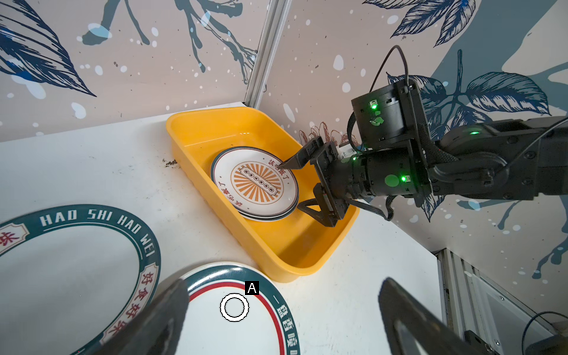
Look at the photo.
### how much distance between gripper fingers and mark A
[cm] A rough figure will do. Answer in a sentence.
The distance separating mark A from the fingertips is 21 cm.

